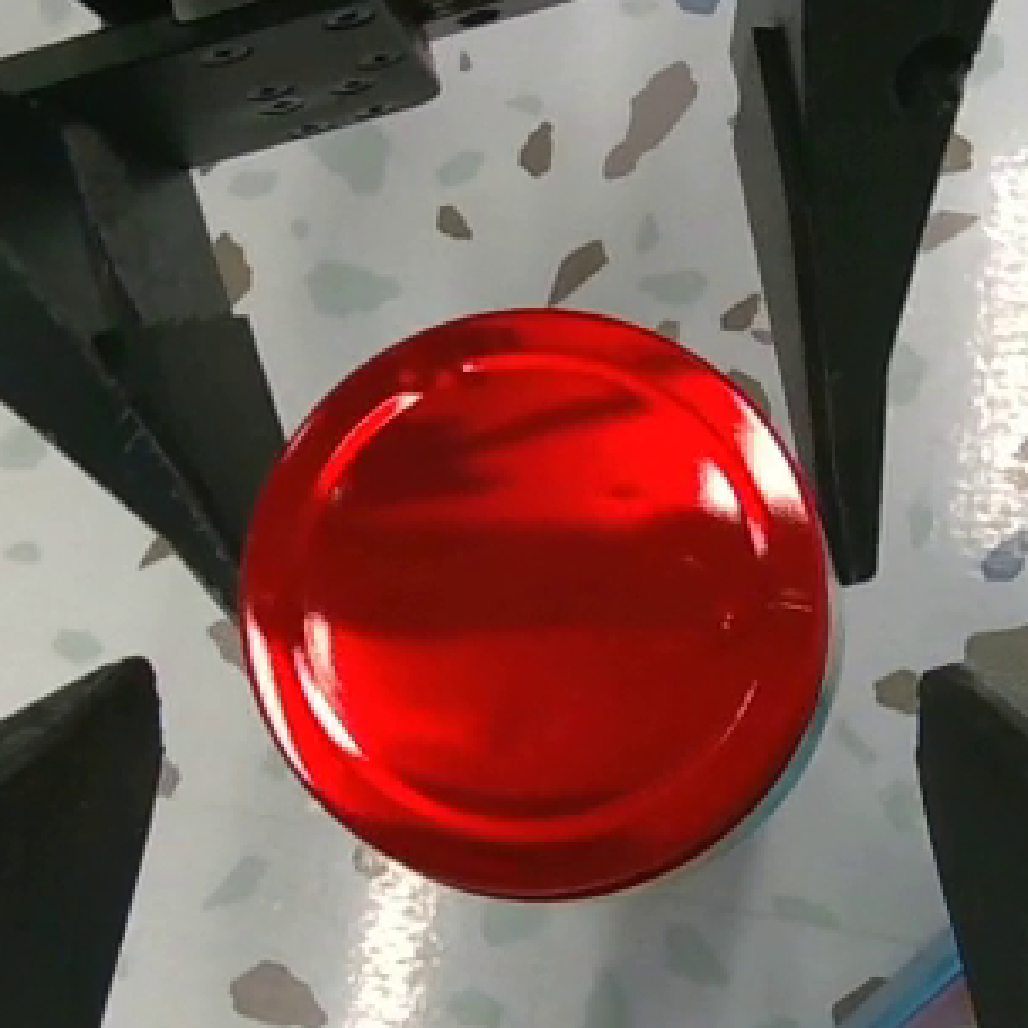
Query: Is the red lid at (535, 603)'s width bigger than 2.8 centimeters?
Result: yes
